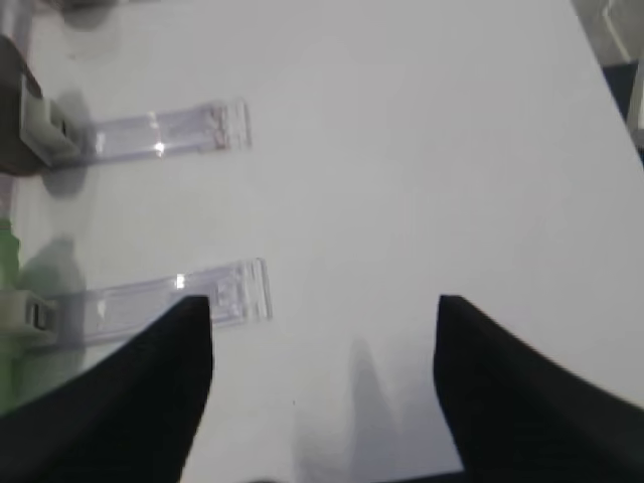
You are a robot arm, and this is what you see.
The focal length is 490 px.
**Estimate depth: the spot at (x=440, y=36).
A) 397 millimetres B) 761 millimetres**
A

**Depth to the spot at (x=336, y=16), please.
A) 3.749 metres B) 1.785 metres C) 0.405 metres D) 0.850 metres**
C

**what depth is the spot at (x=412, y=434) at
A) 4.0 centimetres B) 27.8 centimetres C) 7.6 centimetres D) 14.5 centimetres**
B

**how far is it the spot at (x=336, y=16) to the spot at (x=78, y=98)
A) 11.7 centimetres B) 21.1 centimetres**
B

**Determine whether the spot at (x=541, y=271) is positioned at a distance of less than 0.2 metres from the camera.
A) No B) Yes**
A

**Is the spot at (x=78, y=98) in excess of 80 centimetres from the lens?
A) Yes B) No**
B

